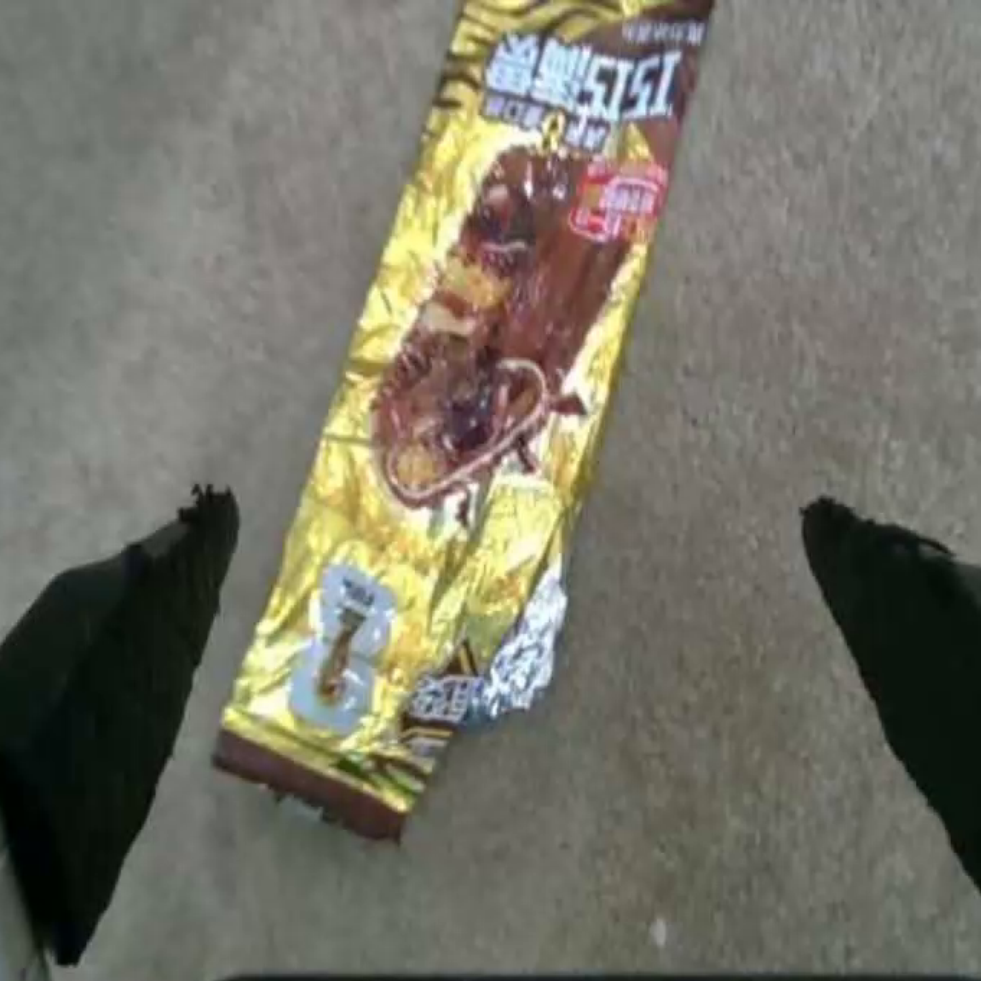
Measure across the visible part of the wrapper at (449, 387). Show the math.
True size ≈ 6.9 cm
Edge pixels: (349, 354), (596, 437)
Size in pixels = √((596 − 349)² + (437 − 354)²) = 261 px
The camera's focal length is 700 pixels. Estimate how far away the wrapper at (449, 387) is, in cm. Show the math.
Distance = focal length × true size ÷ size in pixels = 700 × 6.9 ÷ 261 = 18.5 cm
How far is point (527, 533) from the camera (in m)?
0.181
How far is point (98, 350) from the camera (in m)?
0.210
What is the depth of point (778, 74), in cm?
20.4
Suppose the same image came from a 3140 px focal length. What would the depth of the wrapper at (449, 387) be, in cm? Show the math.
Distance = focal length × true size ÷ size in pixels = 3140 × 6.9 ÷ 261 = 83.0 cm
